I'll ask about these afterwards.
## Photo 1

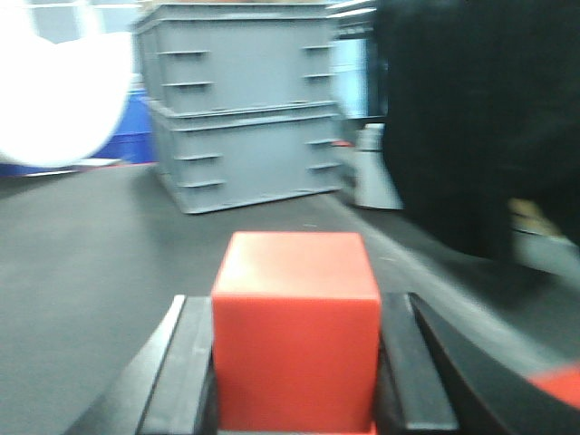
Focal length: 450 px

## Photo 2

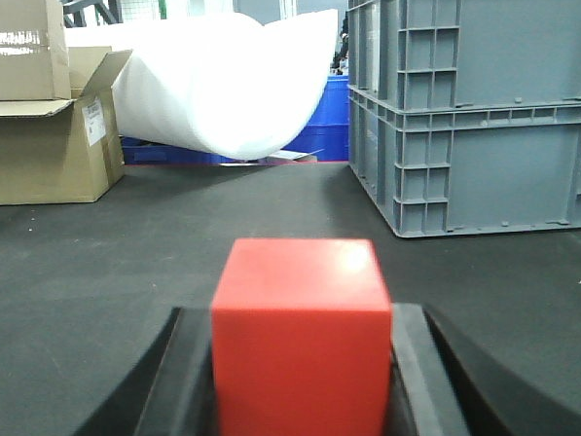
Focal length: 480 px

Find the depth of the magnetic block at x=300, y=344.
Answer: The camera is 8.8 cm from the magnetic block at x=300, y=344.
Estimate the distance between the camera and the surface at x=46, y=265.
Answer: Looks like 83.4 cm.
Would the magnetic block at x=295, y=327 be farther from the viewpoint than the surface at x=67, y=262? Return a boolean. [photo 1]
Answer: false
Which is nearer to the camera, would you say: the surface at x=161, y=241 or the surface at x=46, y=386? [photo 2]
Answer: The surface at x=46, y=386 is nearer the lens.
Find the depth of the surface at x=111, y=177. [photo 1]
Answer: About 137.0 cm.
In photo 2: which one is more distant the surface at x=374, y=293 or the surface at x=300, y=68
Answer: The surface at x=300, y=68 is farther.
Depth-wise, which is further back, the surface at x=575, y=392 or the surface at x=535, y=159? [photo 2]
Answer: The surface at x=535, y=159, I'd say.
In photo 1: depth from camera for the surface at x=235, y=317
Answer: Its depth is about 8.5 cm.
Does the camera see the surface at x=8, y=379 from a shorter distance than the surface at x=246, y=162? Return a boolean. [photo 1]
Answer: true
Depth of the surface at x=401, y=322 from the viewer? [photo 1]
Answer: Estimated at 9.4 cm.
